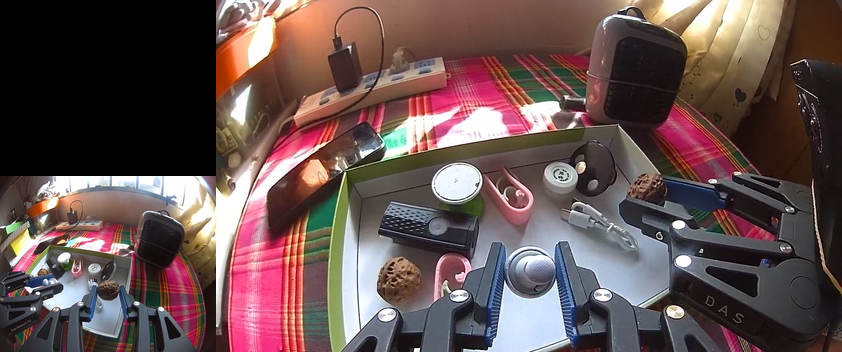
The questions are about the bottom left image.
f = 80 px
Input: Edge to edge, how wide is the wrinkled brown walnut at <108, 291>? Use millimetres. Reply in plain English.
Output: 29 millimeters, roughly.
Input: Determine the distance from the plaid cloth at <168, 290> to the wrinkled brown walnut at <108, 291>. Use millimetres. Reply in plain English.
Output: About 154 millimeters, straight-line.
